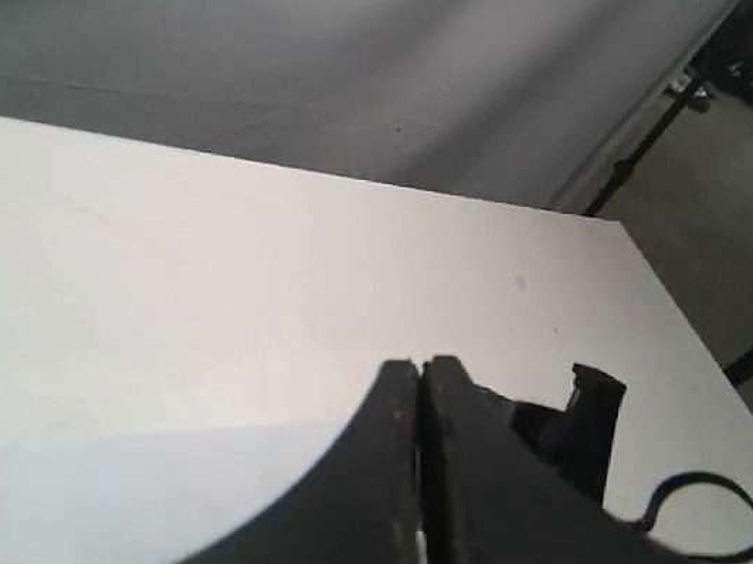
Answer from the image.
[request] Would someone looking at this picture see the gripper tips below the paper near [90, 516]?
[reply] no
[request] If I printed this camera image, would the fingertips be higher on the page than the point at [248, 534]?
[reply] yes
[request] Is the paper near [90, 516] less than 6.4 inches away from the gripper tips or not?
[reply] no
